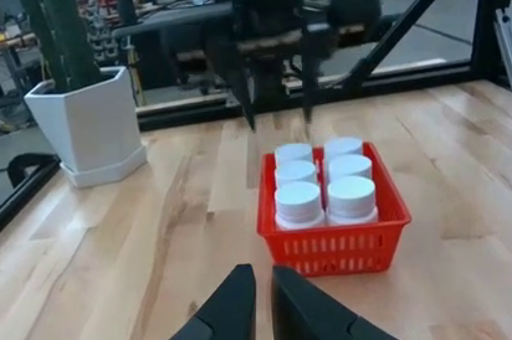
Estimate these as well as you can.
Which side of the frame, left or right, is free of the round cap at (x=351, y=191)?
left
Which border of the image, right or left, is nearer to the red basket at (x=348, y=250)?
right
